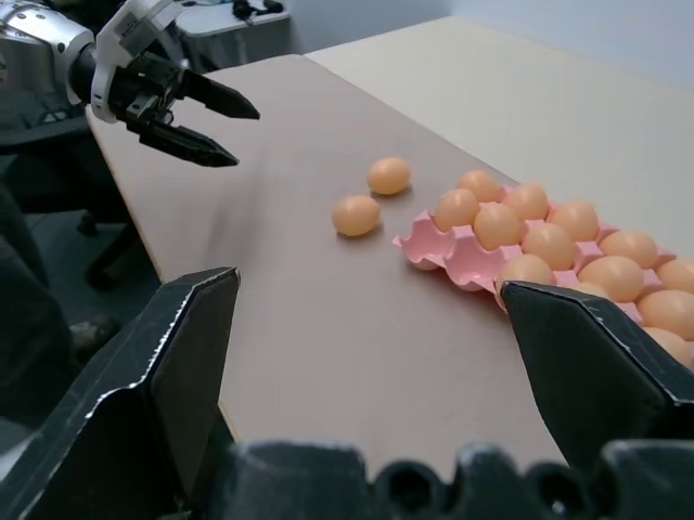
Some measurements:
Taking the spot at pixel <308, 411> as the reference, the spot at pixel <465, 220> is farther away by 9.1 centimetres.
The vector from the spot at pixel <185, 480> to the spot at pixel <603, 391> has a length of 6.6 centimetres.
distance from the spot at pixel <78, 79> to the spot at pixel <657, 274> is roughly 48.7 centimetres
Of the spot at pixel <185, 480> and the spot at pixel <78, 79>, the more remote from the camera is the spot at pixel <78, 79>.
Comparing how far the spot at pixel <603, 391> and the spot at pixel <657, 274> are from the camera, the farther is the spot at pixel <657, 274>.
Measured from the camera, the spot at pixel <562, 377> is 7.9 centimetres away.
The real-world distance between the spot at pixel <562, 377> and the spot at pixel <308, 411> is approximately 23.7 centimetres.
